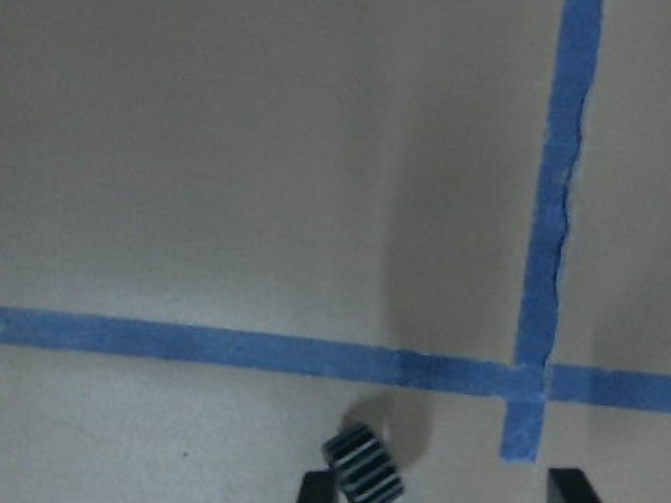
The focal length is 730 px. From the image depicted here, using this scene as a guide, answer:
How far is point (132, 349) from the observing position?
0.20 metres

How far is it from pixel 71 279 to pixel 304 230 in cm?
6.2

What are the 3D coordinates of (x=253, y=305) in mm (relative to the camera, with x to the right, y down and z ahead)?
(-21, 14, 191)

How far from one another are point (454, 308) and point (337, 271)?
0.03 metres

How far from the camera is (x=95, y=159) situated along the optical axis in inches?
7.45

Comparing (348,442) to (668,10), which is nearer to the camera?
(668,10)

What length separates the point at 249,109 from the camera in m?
0.18

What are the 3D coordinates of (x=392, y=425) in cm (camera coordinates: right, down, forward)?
(1.5, 4.6, 19.2)

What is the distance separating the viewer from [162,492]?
0.20 meters

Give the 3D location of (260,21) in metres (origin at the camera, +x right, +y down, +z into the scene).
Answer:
(-0.018, -0.056, 0.179)

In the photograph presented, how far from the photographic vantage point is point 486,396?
0.19 m

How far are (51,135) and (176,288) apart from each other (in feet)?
0.16

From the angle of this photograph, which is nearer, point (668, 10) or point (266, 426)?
point (668, 10)

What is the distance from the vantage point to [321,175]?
0.602ft

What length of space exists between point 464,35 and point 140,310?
108mm

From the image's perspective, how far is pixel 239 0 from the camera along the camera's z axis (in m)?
0.18

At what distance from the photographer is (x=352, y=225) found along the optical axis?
0.18 metres

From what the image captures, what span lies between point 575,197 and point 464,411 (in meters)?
0.06

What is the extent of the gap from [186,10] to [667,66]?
0.384 feet

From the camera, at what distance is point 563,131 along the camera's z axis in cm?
17.5
